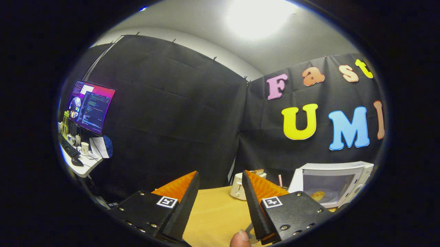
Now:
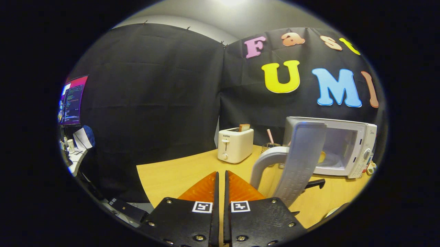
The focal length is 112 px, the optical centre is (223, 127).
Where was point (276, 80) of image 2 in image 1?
[294, 126]
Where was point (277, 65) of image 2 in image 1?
[296, 109]
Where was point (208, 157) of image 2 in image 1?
[221, 193]
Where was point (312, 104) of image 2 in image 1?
[324, 150]
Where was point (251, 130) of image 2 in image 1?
[264, 174]
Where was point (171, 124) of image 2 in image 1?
[189, 158]
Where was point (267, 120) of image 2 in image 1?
[281, 164]
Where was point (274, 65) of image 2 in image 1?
[293, 109]
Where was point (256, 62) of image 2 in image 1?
[276, 105]
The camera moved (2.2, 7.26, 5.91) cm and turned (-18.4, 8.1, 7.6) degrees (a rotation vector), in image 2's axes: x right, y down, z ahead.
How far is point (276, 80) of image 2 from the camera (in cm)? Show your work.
Same point in image 1: (294, 126)
Lens distortion: too large to triangulate
Estimated depth: about 67.0 cm
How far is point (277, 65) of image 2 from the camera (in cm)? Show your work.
Same point in image 1: (296, 109)
Lens distortion: too large to triangulate
Estimated depth: about 65.0 cm
